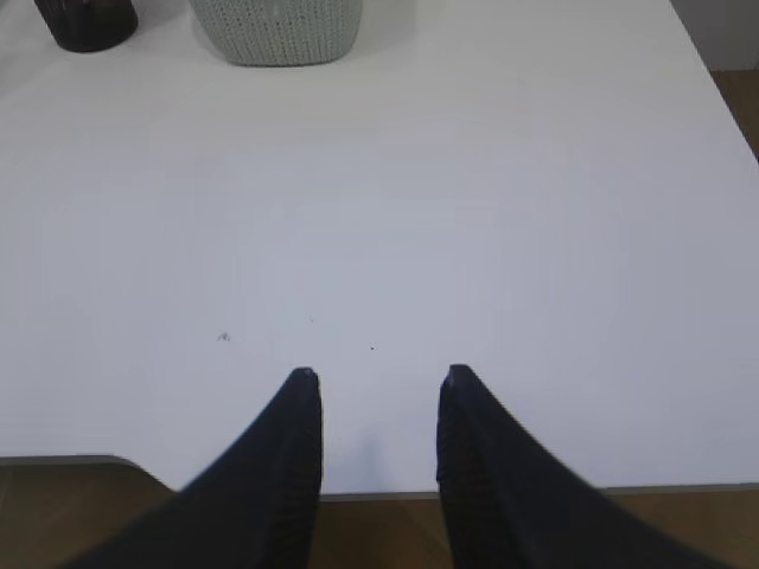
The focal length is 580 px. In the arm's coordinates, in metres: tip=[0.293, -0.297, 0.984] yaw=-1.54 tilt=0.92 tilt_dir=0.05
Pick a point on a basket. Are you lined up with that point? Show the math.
Basket: pixel (274, 30)
Going straight down, the gripper lands at: (382, 503)
Error right in the image ≈ -0.082 m
Error up in the image ≈ 0.366 m
Image right, in the arm's axes = (cos(yaw), sin(yaw)) = (cos(-1.54), sin(-1.54)) = (0.031, -1.000)
Image up, in the arm's axes = (-sin(yaw), cos(yaw)) = (1.000, 0.031)
Move = error right × image right + error up × image up = -0.082 × (0.031, -1.000) + 0.366 × (1.000, 0.031) = (0.363, 0.093) m
Target = tip + move = (0.293, -0.297) + (0.363, 0.093) = (0.656, -0.204) m
Distance to move = √(0.363² + 0.093²) = 0.375 m
Lined up (within 0.02 m)? 0.375 ≥ 0.02, so no
